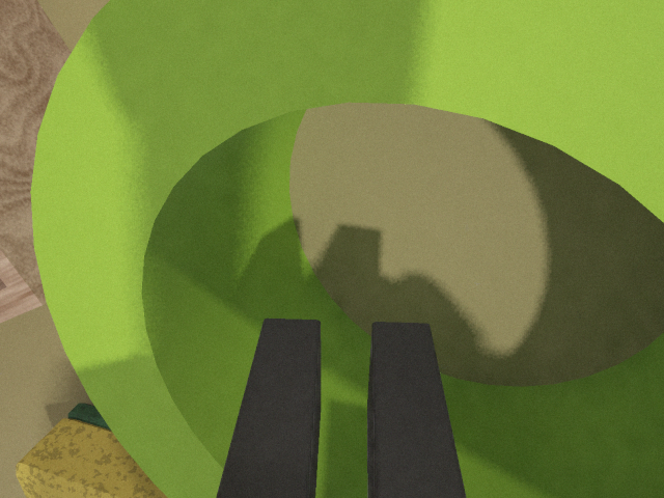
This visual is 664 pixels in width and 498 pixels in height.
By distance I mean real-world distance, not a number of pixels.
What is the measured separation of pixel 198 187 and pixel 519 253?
0.061 m

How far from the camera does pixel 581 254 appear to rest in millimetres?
113

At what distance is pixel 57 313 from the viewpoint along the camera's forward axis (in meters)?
0.100

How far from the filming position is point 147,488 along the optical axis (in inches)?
6.68

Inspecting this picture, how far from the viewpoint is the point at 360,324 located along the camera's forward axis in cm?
14.1

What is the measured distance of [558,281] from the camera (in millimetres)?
118

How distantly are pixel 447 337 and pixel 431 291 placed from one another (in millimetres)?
12

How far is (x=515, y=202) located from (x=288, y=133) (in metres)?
0.042

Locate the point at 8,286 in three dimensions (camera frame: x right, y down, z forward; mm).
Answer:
(-58, 7, 115)

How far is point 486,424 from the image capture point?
0.125 m

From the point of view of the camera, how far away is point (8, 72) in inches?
4.79

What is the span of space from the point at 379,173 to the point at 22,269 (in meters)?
0.066

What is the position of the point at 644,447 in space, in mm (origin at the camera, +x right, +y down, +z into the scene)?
(47, 30, 98)

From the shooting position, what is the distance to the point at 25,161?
0.391 feet

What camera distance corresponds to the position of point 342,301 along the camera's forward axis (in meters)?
0.140

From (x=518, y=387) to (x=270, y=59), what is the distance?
9.4cm

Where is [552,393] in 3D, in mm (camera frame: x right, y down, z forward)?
(43, 28, 127)
